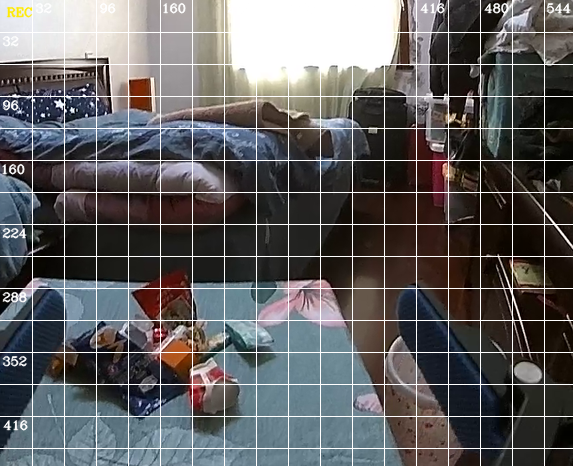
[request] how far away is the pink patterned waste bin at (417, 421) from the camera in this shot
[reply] approximately 59.4 centimeters
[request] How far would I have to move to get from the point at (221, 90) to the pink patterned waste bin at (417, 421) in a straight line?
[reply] approximately 338.6 centimeters
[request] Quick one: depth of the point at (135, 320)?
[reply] approximately 54.0 centimeters
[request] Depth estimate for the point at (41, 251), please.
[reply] approximately 100.9 centimeters
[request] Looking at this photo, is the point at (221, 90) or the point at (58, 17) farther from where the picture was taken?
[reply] the point at (221, 90)
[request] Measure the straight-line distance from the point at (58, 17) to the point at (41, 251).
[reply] approximately 240.0 centimeters
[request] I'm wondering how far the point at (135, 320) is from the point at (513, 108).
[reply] approximately 115.9 centimeters
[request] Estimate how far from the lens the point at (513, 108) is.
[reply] approximately 107.2 centimeters
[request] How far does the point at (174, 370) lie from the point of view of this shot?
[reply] approximately 47.7 centimeters
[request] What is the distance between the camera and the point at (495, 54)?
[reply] approximately 108.6 centimeters
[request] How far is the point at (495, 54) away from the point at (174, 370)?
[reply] approximately 123.8 centimeters
